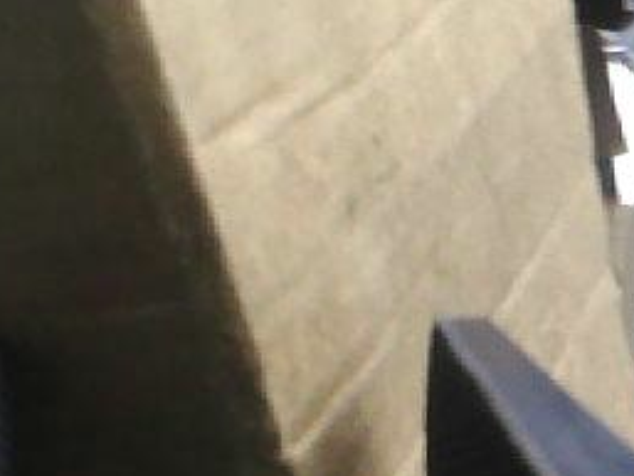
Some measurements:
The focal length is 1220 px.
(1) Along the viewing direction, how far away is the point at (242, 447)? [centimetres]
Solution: It's 11.3 centimetres away.
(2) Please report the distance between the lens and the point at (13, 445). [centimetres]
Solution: Somewhere near 11.9 centimetres.
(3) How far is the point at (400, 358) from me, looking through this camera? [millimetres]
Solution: About 148 millimetres.
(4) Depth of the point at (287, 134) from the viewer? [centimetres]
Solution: The camera is 12.5 centimetres from the point at (287, 134).
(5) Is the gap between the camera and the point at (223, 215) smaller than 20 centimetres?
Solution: Yes
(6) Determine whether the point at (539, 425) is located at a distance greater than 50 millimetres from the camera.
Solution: Yes
